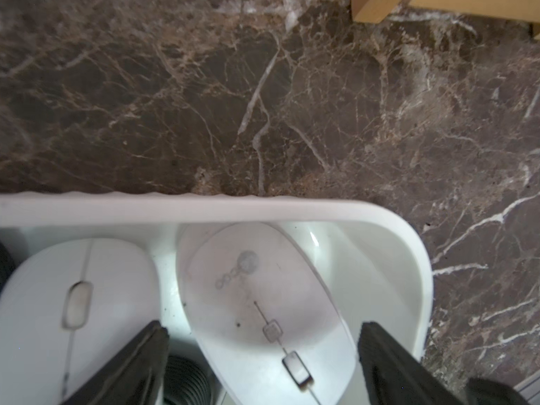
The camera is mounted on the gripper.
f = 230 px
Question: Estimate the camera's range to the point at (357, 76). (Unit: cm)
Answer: 14.0

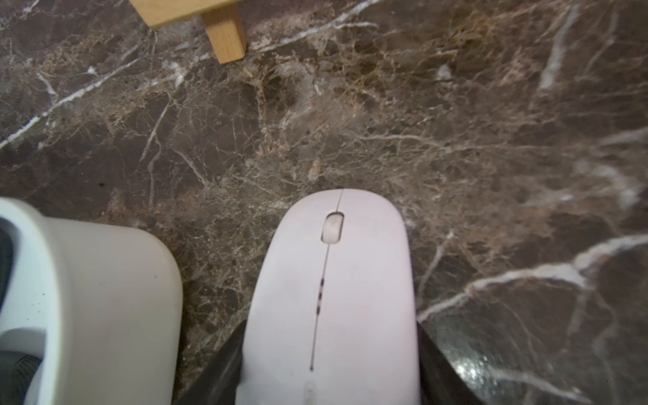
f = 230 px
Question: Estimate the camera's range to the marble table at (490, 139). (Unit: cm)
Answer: 11.2

